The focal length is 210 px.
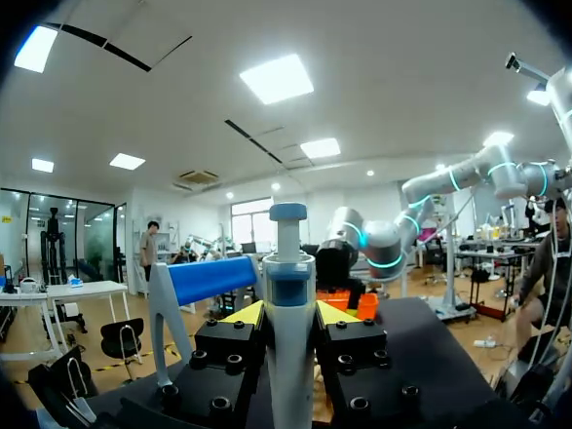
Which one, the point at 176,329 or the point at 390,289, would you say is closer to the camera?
the point at 176,329

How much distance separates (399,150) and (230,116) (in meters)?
3.143

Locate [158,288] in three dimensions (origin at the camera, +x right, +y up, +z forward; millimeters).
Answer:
(-190, -106, 250)

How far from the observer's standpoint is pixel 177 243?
184.34 inches

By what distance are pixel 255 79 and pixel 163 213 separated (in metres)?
4.153

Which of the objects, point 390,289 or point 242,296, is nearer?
point 242,296

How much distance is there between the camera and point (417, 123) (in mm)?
2471

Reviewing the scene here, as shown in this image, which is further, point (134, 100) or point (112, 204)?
point (112, 204)

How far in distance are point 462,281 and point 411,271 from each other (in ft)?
4.564

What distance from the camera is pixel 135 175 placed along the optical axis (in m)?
3.507

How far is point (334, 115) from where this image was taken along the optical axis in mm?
2502

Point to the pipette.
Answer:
[288,372]

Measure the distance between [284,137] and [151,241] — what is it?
2.920m

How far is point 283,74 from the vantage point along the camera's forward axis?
1648 mm

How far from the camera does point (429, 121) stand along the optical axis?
2.363 meters

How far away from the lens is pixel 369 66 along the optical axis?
1.563 metres

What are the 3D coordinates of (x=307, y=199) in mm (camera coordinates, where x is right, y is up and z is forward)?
(605, 427, 5824)

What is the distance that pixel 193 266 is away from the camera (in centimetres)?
33.0
